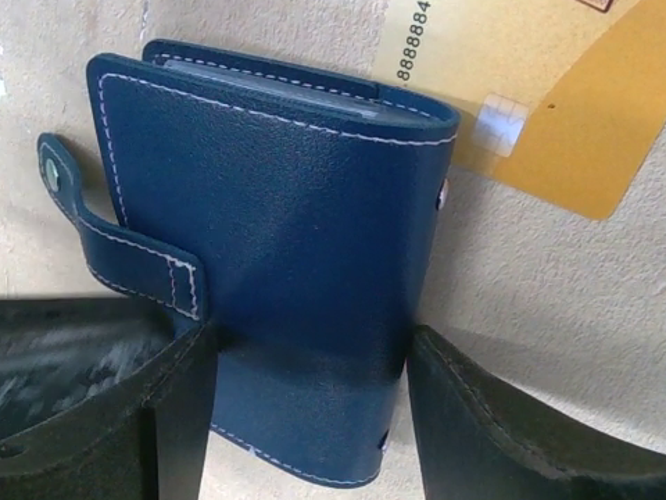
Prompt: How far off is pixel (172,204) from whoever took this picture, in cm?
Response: 13.2cm

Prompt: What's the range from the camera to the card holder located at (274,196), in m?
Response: 0.120m

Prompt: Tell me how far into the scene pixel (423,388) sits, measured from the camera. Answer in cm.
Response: 12.9cm

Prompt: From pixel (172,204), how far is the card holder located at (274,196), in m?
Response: 0.027m

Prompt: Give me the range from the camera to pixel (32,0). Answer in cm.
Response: 15.7cm

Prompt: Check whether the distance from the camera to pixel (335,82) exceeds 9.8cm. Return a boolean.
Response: true

